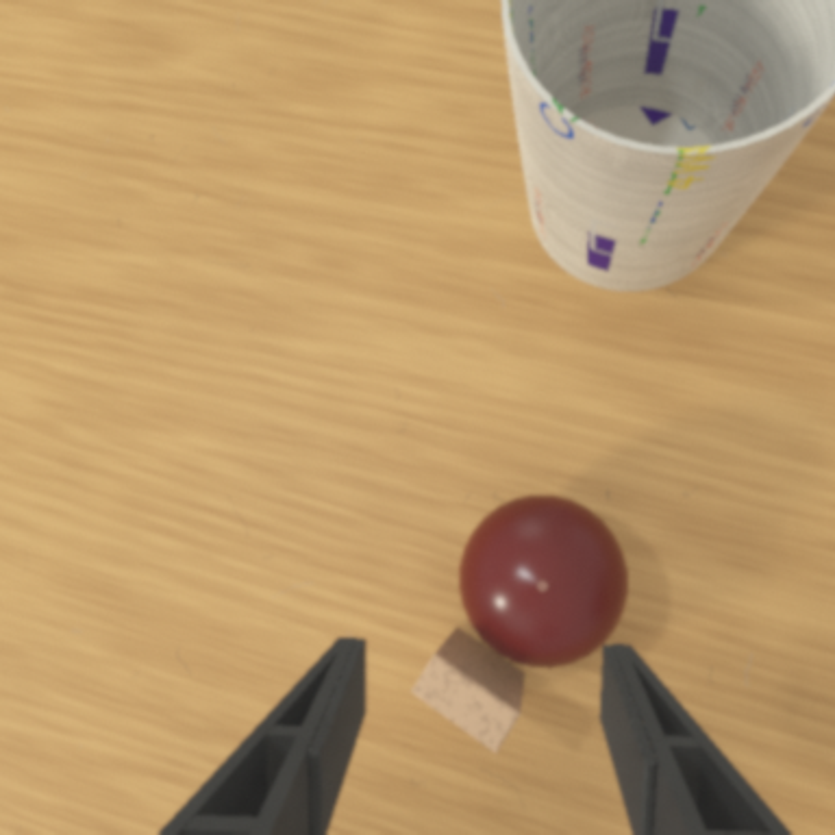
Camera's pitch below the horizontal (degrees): 76 deg
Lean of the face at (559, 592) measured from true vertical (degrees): 79 deg
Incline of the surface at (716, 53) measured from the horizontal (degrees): 87 deg
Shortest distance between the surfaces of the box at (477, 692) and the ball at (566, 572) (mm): 6 mm
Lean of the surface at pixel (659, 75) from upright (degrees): 3 deg
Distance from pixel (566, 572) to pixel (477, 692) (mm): 44 mm
